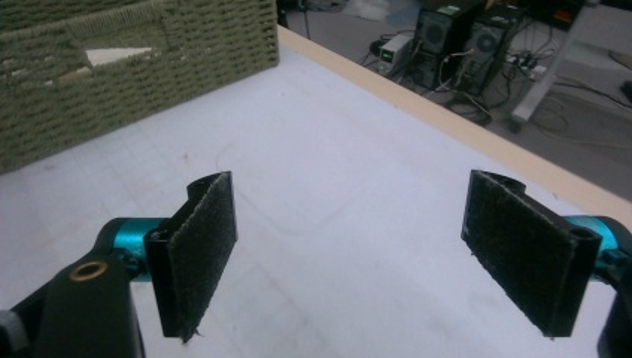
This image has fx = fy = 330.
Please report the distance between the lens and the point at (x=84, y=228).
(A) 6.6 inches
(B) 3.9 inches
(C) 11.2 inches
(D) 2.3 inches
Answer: (C)
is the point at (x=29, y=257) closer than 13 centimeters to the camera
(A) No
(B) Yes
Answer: (A)
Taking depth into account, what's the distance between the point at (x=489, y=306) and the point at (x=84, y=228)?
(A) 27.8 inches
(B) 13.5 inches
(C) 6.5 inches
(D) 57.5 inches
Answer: (B)
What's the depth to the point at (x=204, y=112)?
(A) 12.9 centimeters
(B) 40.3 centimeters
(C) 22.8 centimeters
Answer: (B)
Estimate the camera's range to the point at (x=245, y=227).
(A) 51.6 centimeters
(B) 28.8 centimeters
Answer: (B)
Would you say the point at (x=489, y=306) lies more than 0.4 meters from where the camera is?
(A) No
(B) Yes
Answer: (A)
